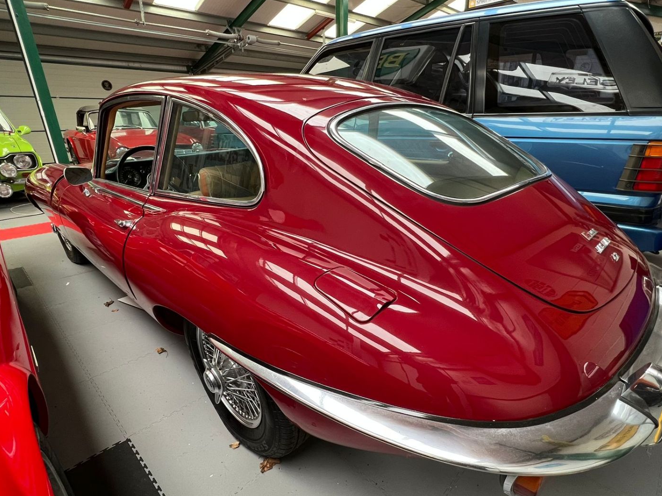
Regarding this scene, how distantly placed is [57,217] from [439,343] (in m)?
2.97

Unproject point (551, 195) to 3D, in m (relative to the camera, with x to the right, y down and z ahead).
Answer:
(0.83, -0.19, 1.39)

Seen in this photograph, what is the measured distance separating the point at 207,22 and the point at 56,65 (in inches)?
186

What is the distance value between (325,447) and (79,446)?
111 centimetres

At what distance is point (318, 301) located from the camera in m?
1.04

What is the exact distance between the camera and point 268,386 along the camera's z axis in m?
1.21

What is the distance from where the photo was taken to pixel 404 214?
3.58 feet

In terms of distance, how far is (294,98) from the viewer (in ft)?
4.78

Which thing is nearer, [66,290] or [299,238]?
[299,238]

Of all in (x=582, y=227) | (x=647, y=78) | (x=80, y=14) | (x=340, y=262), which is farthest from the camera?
(x=80, y=14)

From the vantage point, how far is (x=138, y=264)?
1656 millimetres

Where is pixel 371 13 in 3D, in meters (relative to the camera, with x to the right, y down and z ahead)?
(1.42, -7.97, 13.37)

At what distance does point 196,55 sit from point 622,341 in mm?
16573

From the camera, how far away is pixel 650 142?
2041mm

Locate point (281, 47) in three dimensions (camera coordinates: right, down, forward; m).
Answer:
(-1.71, -7.10, 14.07)

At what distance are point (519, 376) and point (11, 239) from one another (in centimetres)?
545

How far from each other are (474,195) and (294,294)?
2.21 feet

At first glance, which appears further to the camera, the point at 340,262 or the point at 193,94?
the point at 193,94

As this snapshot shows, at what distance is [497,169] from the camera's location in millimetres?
1467

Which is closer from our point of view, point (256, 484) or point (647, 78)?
point (256, 484)

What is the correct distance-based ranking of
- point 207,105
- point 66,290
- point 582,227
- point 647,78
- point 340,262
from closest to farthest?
point 340,262, point 582,227, point 207,105, point 647,78, point 66,290

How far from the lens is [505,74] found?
2709mm

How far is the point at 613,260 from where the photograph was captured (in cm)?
123
